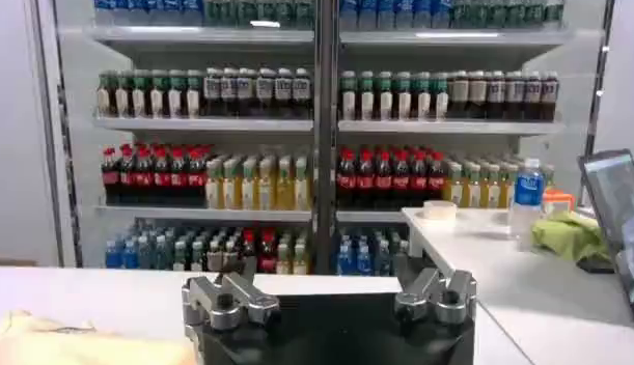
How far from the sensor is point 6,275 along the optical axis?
60.2 centimetres

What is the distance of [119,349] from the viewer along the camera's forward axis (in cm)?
37.2

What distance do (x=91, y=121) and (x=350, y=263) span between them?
3.869ft

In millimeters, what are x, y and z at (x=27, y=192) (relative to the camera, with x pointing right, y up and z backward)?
(-1738, -59, -2049)

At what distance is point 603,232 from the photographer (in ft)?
1.656

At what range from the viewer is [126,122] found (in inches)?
53.79

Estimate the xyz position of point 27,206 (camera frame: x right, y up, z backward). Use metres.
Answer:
(-1.751, -0.147, -2.061)

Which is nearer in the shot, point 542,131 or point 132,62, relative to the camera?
point 542,131

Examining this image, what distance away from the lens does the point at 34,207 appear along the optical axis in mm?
2060

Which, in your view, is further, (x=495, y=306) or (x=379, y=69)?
(x=379, y=69)

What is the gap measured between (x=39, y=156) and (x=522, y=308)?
8.140ft

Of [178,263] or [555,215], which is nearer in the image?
[555,215]

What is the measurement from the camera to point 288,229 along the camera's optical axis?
157.7cm

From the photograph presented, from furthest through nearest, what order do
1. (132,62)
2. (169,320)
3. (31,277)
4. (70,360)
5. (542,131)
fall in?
(132,62) > (542,131) > (31,277) > (169,320) > (70,360)

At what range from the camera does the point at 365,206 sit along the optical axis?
1.386 metres

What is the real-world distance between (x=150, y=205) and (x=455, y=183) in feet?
4.025

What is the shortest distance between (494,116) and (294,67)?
35.49 inches

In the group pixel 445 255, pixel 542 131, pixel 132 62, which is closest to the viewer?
pixel 445 255

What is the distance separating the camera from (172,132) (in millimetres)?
1658

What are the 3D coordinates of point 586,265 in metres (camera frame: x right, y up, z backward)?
(0.538, -0.166, -0.671)

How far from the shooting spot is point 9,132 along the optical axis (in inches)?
78.83

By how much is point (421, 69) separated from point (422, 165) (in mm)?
519

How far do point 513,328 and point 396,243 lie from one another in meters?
0.943
